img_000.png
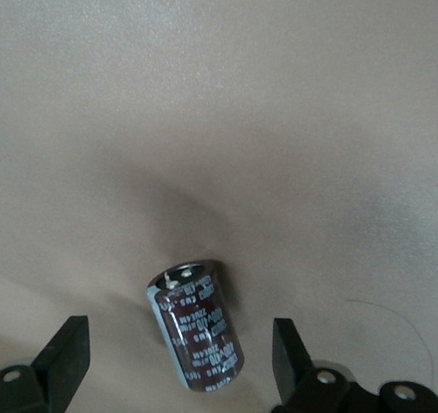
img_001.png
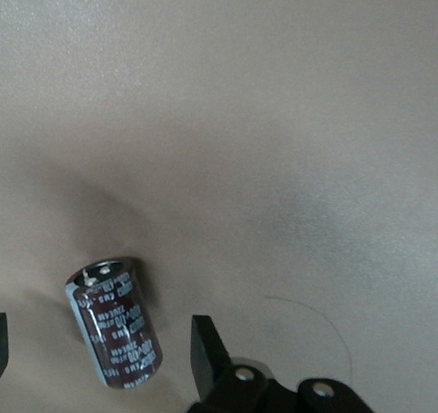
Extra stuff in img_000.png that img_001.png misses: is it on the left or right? left
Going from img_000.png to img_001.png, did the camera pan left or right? right
